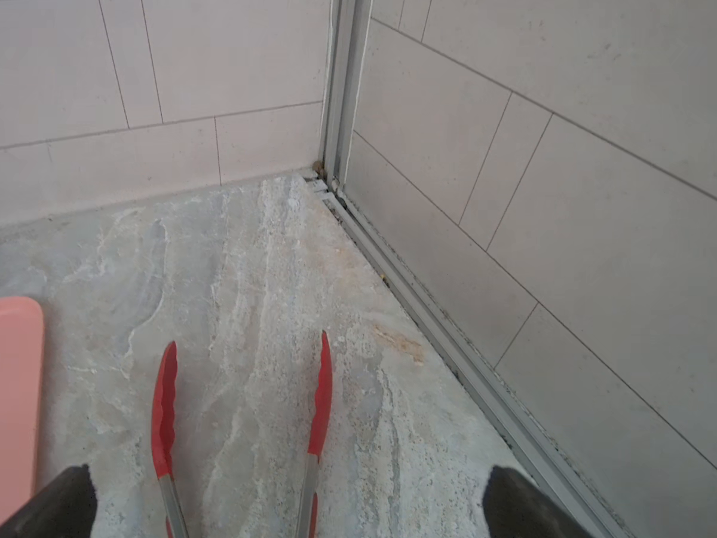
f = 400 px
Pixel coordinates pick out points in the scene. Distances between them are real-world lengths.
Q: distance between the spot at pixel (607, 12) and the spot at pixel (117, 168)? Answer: My estimate is 451 millimeters.
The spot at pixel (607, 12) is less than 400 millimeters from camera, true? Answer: Yes.
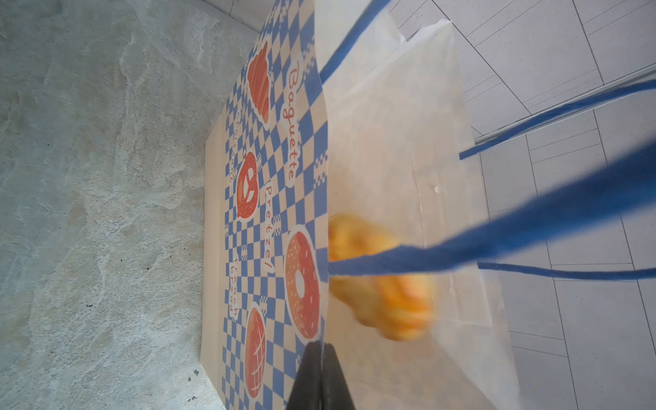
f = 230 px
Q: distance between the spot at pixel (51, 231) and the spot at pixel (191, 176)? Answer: My estimate is 141 millimeters.
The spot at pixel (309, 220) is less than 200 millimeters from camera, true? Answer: Yes.
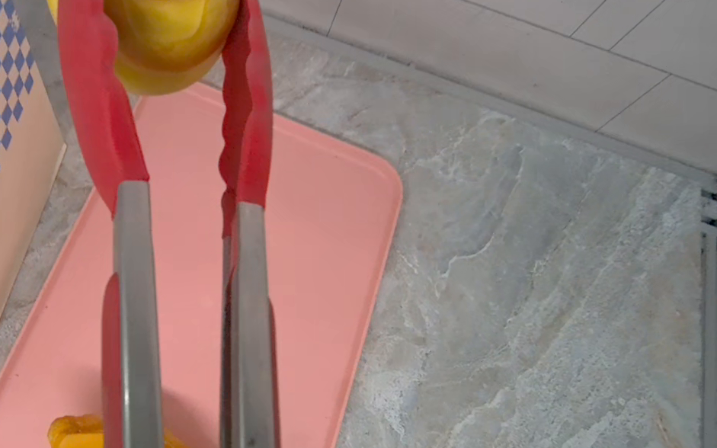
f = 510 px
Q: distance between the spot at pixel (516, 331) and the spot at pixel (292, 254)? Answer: My estimate is 212 millimeters.
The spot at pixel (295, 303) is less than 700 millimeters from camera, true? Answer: Yes.
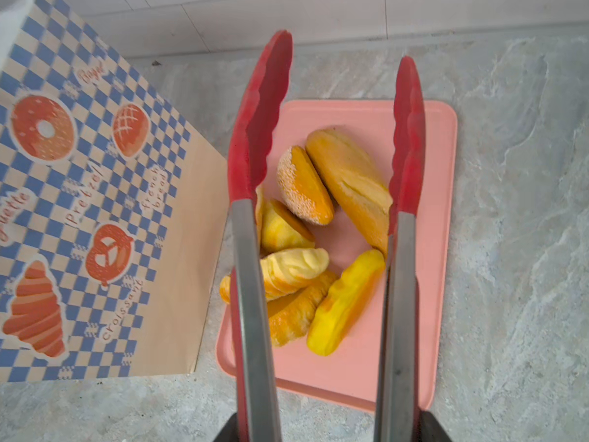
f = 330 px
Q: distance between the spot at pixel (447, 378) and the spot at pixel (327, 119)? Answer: My estimate is 361 millimeters.
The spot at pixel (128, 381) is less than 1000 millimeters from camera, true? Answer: Yes.
